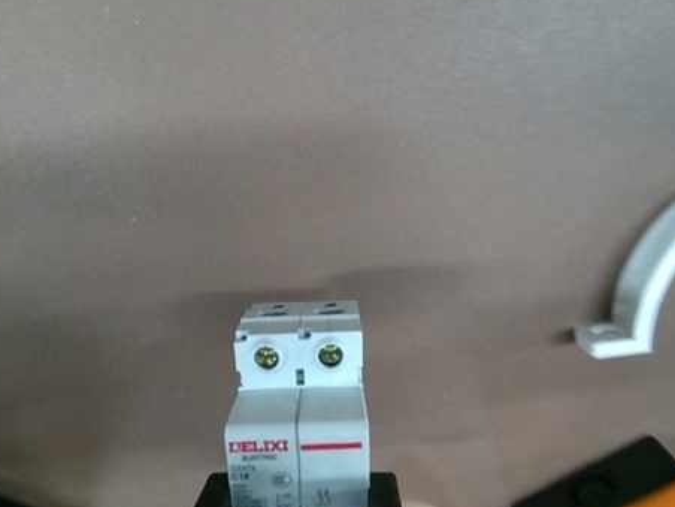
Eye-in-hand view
In the depth comparison of the light-grey rectangular circuit breaker seen at (300, 426) and point (505, 453), the closer one is the light-grey rectangular circuit breaker seen at (300, 426).
Straight-line distance, the light-grey rectangular circuit breaker seen at (300, 426) to point (321, 455): 0.4 inches.
The front-to-back separation from point (321, 455) back to point (514, 157) is 2.8 inches.
